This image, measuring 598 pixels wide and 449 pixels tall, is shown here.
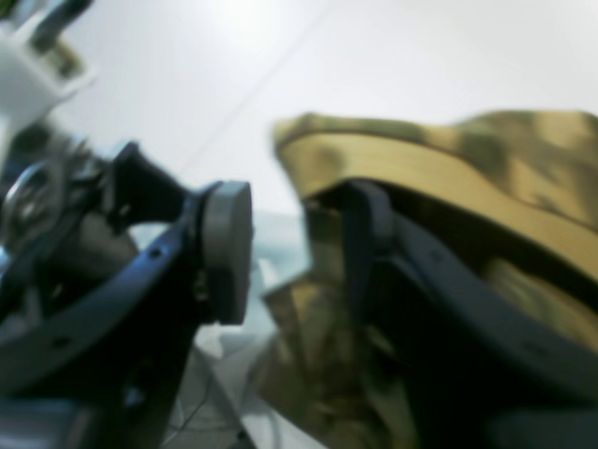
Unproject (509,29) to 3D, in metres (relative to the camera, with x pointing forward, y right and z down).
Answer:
(0.223, 0.137, -0.127)

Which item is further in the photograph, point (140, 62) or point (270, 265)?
point (140, 62)

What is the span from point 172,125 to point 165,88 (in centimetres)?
4.7

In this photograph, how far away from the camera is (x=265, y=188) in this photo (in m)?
0.26

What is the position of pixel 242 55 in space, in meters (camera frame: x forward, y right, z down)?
(0.306, -0.051, -0.152)

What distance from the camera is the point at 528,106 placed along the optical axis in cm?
20.7

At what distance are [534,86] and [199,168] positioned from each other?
0.806 ft

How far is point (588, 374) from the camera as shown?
0.05 meters

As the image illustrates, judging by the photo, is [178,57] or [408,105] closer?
[408,105]

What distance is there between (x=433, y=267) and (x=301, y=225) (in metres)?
0.17

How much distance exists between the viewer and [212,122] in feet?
0.98

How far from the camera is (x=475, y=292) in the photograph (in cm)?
6.7

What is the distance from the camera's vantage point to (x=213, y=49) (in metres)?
0.32

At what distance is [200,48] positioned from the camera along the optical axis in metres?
0.33

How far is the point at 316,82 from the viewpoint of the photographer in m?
0.27

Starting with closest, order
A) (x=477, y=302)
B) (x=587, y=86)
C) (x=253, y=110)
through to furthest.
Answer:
(x=477, y=302), (x=587, y=86), (x=253, y=110)

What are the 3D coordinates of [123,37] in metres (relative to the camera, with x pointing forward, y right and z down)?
(0.382, -0.199, -0.212)

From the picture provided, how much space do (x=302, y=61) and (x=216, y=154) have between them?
0.341ft

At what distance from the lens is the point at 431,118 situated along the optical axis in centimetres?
22.7

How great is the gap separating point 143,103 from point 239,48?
11.4 cm

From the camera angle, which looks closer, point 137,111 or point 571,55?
point 571,55

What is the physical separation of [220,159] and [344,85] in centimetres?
11.5

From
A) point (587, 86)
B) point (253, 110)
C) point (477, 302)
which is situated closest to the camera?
point (477, 302)
